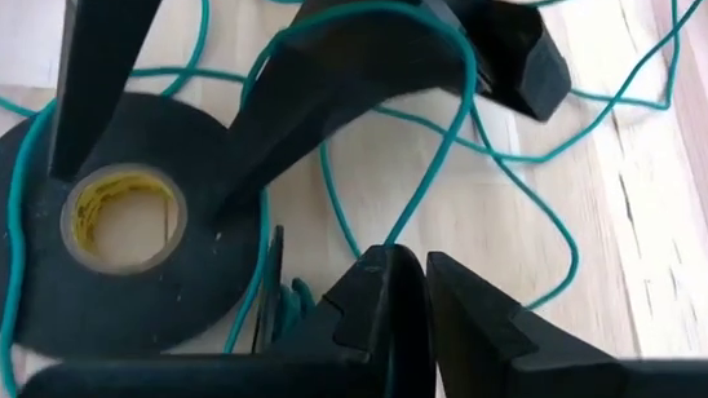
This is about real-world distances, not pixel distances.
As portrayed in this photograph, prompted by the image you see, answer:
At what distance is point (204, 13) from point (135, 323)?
0.111 meters

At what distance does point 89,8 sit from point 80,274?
0.079 metres

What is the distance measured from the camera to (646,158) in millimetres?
186

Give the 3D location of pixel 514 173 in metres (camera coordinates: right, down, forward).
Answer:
(0.065, -0.010, 0.167)

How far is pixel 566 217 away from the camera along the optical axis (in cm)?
16.8

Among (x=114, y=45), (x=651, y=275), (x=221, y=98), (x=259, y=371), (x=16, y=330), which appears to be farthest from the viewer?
(x=651, y=275)

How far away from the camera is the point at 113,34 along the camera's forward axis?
3.49 inches

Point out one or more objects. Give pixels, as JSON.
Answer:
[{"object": "teal cord", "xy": [392, 237]}]

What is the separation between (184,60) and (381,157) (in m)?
0.080

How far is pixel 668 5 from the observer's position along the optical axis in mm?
216

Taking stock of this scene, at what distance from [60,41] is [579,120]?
205mm

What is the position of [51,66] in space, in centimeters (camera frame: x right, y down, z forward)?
(-9.9, -4.4, 13.9)

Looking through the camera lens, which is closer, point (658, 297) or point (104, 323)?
point (104, 323)

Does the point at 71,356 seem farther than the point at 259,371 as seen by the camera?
Yes

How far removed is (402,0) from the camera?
0.103m

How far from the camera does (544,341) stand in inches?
2.39

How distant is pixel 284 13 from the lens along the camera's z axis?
6.46 inches

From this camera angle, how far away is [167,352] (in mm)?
129
